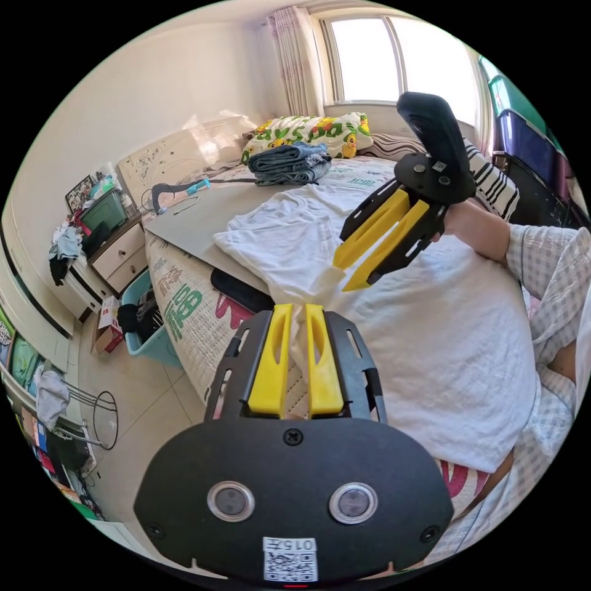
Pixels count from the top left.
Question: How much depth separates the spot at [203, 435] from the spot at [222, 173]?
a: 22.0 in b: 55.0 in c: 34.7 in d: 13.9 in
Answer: b

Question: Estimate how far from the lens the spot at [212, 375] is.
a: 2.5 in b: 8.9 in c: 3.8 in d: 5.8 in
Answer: b

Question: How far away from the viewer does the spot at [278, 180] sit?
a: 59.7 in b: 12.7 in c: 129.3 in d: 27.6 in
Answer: d

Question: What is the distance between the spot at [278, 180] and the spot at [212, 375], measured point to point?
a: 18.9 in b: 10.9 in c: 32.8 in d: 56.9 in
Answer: c

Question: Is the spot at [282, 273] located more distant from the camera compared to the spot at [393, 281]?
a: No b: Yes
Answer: b

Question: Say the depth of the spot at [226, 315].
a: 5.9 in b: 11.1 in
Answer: b

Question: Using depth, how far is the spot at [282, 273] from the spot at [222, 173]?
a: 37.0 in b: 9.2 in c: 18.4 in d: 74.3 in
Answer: d

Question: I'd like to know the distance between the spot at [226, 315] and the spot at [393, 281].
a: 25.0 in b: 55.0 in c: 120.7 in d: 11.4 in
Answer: d

